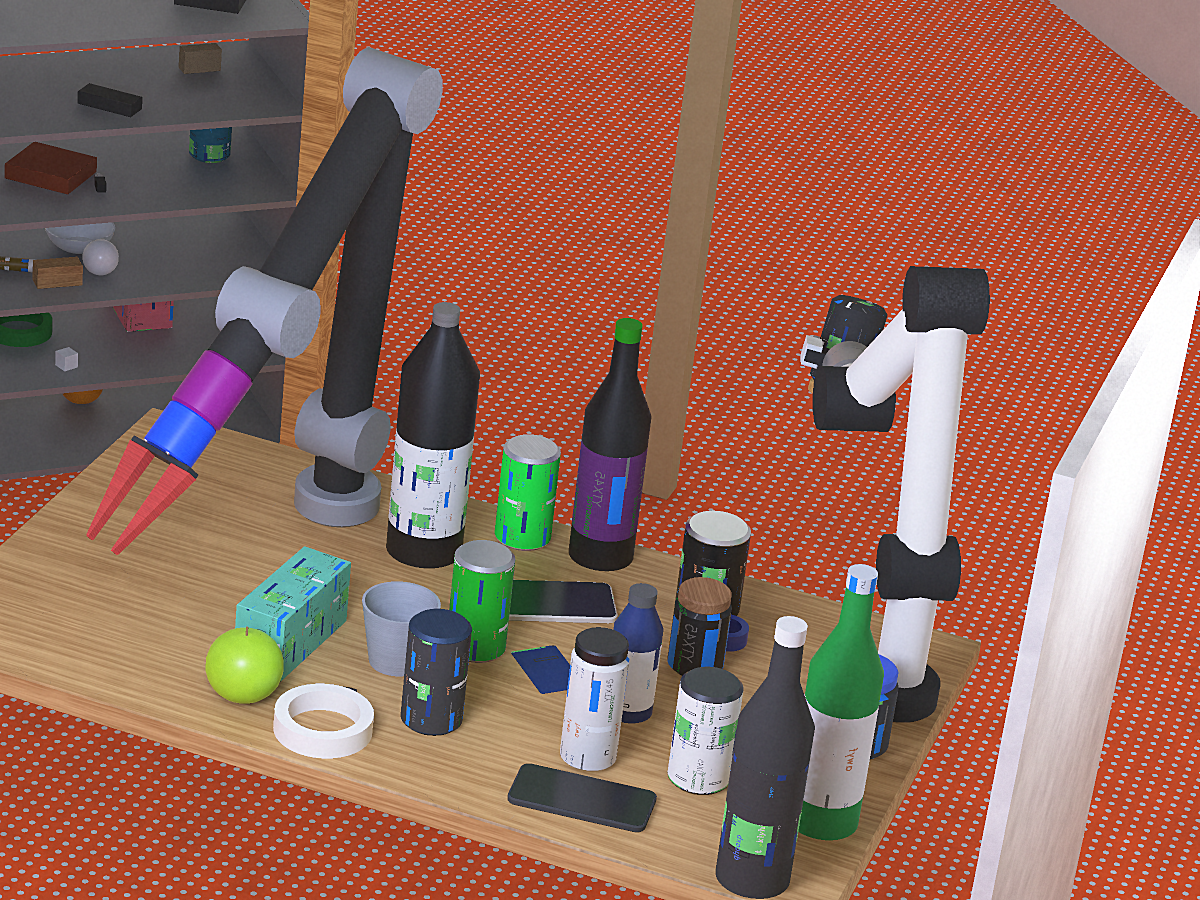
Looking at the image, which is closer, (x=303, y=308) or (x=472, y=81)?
(x=303, y=308)

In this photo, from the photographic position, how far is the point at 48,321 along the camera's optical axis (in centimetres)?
558.0

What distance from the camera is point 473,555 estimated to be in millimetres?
3747

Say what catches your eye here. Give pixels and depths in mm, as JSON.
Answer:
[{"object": "phone", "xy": [582, 797], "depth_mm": 3571}, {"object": "can", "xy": [436, 672], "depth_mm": 3611}]

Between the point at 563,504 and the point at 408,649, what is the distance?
1.991m

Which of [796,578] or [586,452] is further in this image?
[796,578]

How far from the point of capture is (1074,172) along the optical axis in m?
6.980

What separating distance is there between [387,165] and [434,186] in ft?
9.095

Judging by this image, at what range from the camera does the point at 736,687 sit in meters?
3.573

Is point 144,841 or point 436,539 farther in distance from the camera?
point 144,841

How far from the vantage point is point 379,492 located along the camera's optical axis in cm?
402.4

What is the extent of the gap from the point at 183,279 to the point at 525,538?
1.648 meters

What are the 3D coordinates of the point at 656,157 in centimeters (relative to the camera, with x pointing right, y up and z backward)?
(11.1, 57.6, -682.9)

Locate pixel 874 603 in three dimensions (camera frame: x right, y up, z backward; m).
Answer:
(0.431, -0.241, -5.438)

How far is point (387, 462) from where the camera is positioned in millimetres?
5664

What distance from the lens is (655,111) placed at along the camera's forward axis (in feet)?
23.049

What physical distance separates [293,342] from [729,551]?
22.02 inches

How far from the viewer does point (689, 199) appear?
539.5 centimetres
